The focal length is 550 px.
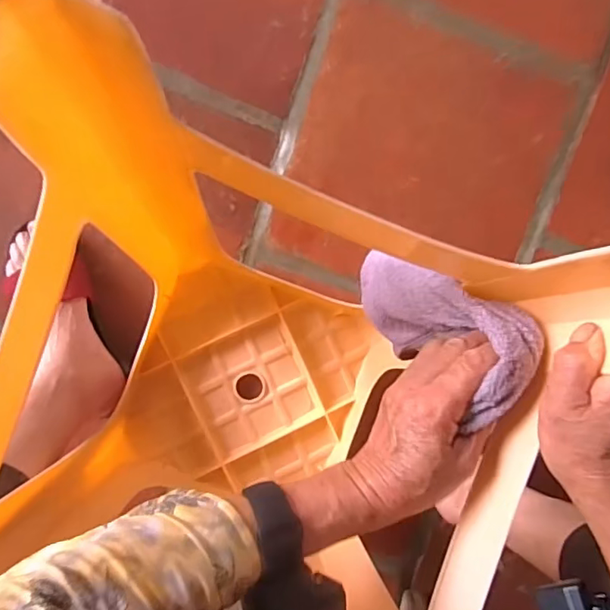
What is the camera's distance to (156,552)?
0.285 metres

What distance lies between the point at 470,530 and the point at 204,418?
0.382 meters

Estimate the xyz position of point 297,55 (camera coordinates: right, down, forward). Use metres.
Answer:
(-0.009, -0.289, 0.683)

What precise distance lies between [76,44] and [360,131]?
17.80 inches

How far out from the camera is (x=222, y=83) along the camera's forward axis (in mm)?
677

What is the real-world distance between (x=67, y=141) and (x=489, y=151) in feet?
1.778

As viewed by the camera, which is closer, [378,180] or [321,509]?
[321,509]

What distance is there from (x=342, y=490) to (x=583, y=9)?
67.4 centimetres

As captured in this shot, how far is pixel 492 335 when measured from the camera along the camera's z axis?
34.9 centimetres

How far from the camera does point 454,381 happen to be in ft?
1.141

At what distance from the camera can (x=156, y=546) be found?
287 mm

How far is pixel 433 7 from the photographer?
699mm

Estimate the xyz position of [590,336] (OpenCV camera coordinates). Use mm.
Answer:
(170, 21, 324)

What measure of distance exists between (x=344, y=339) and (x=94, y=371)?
0.983 ft

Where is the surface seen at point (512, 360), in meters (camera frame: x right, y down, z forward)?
(0.129, 0.037, 0.337)

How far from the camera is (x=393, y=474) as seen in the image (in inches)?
13.72

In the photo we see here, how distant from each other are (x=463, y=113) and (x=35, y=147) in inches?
21.40

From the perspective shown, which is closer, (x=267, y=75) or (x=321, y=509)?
(x=321, y=509)

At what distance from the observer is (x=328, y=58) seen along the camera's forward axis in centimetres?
68.4

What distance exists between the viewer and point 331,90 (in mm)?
684
